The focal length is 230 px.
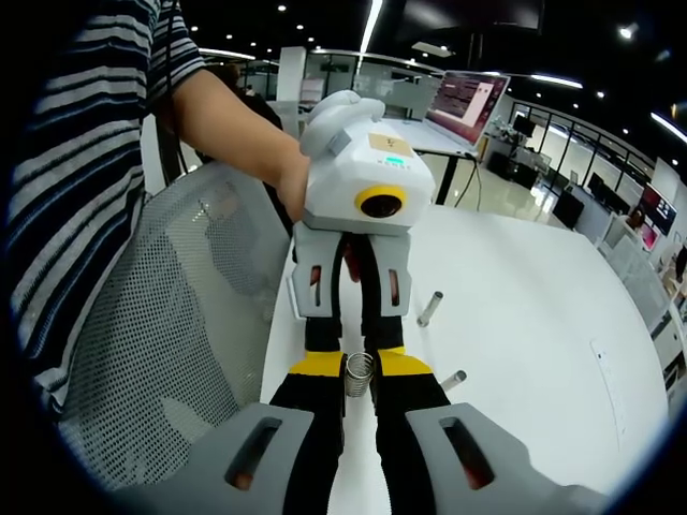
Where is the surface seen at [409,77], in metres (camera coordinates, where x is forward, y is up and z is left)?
(4.160, 4.265, -1.388)

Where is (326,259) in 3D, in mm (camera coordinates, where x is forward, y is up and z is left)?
(148, -3, 16)

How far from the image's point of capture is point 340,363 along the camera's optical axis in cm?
9.8

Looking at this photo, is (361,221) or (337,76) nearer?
(361,221)

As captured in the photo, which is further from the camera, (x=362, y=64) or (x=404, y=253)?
(x=362, y=64)

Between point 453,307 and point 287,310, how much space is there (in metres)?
0.232

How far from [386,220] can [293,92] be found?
231.38 inches

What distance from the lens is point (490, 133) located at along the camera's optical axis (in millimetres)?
4074

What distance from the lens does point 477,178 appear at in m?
3.518

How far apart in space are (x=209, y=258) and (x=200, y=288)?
0.123 ft

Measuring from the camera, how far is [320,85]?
4.446m

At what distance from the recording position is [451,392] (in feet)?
0.672

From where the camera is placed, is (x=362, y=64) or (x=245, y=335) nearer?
(x=245, y=335)

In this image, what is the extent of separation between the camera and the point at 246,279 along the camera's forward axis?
0.894 feet

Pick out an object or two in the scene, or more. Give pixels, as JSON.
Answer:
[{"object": "grey mesh chair", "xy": [162, 354]}]

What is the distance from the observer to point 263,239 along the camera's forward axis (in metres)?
0.319

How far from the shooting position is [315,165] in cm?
12.7

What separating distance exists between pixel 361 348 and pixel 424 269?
7.03 inches
